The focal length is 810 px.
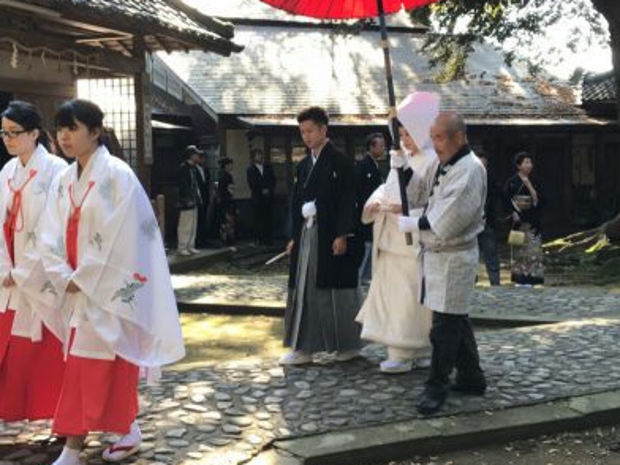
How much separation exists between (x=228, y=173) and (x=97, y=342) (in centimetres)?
1354

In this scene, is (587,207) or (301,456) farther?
(587,207)

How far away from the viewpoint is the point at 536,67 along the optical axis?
60.6ft

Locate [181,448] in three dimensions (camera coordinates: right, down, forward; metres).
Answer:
(-0.66, 1.11, 4.17)

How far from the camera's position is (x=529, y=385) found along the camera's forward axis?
17.3 ft

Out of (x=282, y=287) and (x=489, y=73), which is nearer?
(x=282, y=287)

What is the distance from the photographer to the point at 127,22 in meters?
10.4

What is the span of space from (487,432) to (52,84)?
34.7ft

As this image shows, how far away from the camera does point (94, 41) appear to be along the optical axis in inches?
489

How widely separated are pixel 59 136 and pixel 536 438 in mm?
3083

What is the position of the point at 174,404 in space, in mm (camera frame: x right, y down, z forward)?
(-820, 1040, 4917)

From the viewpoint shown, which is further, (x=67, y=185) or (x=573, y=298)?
(x=573, y=298)

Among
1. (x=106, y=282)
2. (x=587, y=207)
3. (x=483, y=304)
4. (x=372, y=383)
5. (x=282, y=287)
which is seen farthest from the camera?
(x=587, y=207)

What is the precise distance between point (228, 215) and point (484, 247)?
24.5 ft

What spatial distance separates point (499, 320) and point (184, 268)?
6.48 m

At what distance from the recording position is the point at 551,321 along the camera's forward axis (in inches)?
302

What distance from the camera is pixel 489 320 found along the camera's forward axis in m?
7.98

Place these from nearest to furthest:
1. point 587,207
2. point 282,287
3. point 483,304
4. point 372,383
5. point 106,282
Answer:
point 106,282
point 372,383
point 483,304
point 282,287
point 587,207

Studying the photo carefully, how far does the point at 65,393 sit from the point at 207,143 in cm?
1583

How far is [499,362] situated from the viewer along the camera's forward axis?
5848 mm

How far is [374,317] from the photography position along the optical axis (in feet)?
18.8

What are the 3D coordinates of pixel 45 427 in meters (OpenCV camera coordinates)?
(-1.51, 1.11, 4.61)

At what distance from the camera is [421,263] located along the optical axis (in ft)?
16.8
